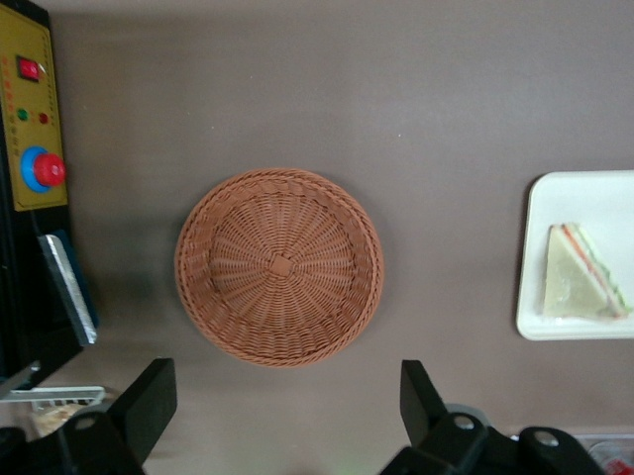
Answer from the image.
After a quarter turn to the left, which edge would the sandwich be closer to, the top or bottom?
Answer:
top
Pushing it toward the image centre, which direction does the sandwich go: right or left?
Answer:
left
